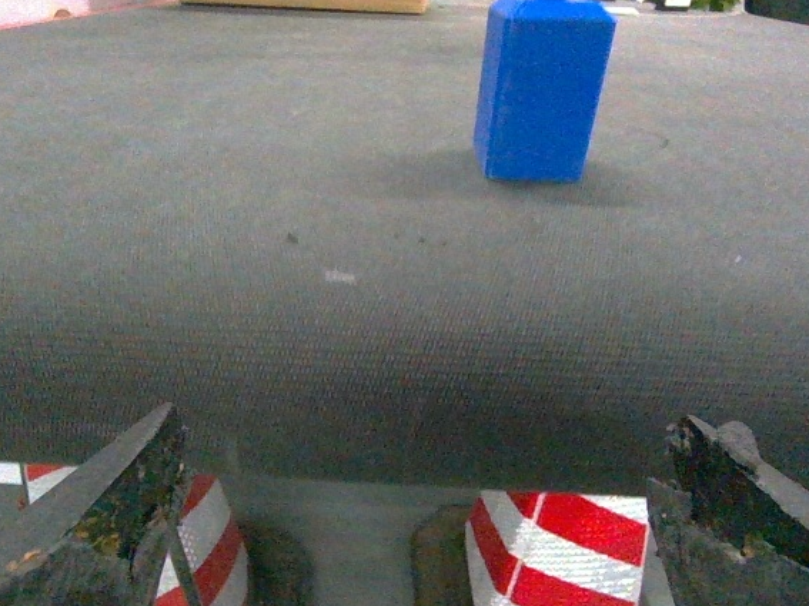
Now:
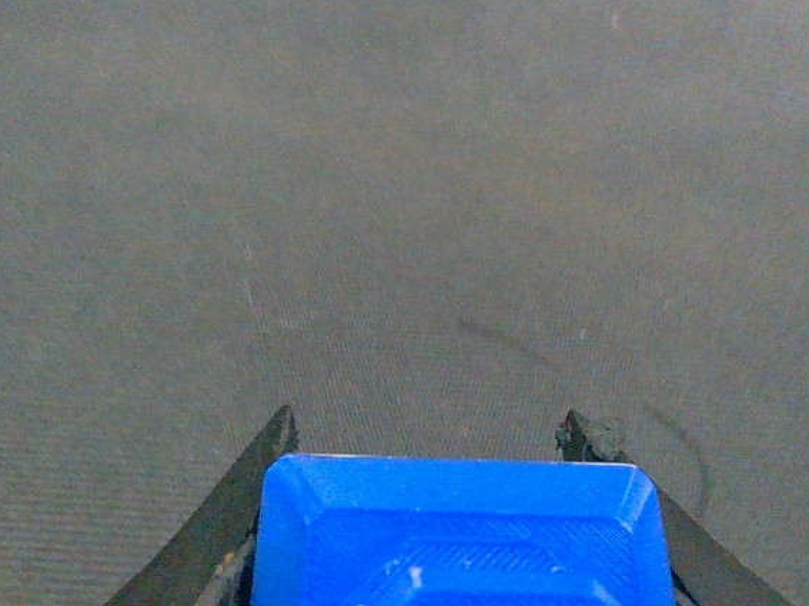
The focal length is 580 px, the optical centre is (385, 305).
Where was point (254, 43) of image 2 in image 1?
[374, 57]
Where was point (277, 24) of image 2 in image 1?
[385, 54]
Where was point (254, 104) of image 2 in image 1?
[383, 68]
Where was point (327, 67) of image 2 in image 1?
[422, 62]
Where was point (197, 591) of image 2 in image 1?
on the gripper
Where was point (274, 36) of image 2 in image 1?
[385, 56]
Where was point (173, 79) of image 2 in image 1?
[330, 63]
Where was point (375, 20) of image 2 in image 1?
[445, 54]
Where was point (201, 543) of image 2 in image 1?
on the gripper
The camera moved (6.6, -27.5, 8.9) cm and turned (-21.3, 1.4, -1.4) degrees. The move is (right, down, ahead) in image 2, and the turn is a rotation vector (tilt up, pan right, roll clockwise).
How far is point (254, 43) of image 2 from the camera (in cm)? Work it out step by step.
In image 1: (374, 57)
Lens distortion: small
Corrected for the turn = (374, 57) rotated by (21.3, -1.4, 1.4) degrees = (365, -265)
Disparity in y = -265 − 43 = -308 px
Pixels from centre = -265 − 305 = -570 px
Depth = (focal length × move down − pixels from centre × move ahead) / disparity = (580 × (-27.5) − (-570) × 8.9) / (-308) = (-15950 − (-5073)) / (-308) = -10877 / (-308) = 35.3 cm
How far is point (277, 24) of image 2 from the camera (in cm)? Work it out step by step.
In image 1: (385, 54)
Lens distortion: small
Corrected for the turn = (385, 54) rotated by (21.3, -1.4, 1.4) degrees = (380, -269)
Disparity in y = -269 − 24 = -293 px
Pixels from centre = -269 − 305 = -574 px
Depth = (focal length × move down − pixels from centre × move ahead) / disparity = (580 × (-27.5) − (-574) × 8.9) / (-293) = (-15950 − (-5108.6)) / (-293) = -10841.4 / (-293) = 37.0 cm
